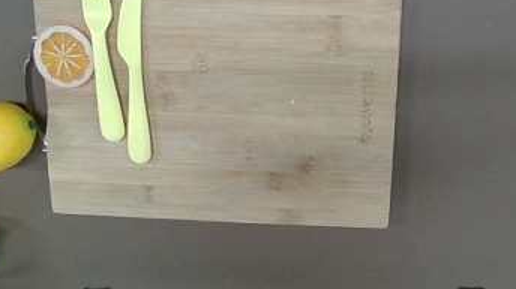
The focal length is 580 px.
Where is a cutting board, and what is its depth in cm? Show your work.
Position in the image: (273, 68)
Edge pixels: (47, 89), (394, 103)
Span in pixels = √((394 − 47)² + (103 − 89)²) = 347 px
Real span ≈ 32.6 cm
Depth = focal length × real span / span in pixels = 580 × 32.6 / 347 = 54.5 cm
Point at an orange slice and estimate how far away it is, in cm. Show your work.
Position in the image: (63, 48)
Edge pixels: (63, 26), (63, 86)
Span in pixels = 86 − 26 = 60 px
Real span ≈ 5.6 cm
Depth = focal length × real span / span in pixels = 580 × 5.6 / 60 = 54.1 cm
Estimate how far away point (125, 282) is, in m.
0.60
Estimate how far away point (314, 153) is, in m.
0.55
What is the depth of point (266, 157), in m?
0.55
